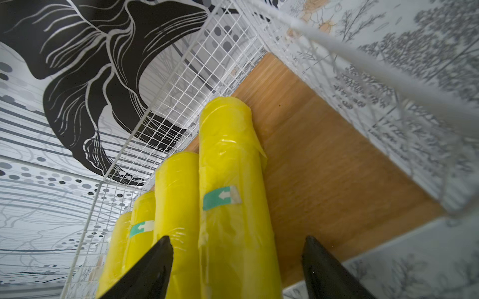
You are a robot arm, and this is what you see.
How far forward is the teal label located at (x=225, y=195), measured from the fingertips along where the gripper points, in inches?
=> The remaining forward travel before the fingers are even with the teal label located at (x=225, y=195) is 0.6 inches.
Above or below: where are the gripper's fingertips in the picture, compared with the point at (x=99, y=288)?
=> The gripper's fingertips appear above the point at (x=99, y=288) in the picture.
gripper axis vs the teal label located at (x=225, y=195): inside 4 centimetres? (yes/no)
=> Yes.
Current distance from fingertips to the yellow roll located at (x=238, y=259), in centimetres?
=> Measured from the fingertips, the yellow roll located at (x=238, y=259) is 1.2 centimetres away.
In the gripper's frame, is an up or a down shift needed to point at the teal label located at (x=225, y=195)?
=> In the gripper's frame, the vertical direction toward the teal label located at (x=225, y=195) is up.
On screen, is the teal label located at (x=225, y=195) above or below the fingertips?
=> The teal label located at (x=225, y=195) appears above the fingertips in the picture.
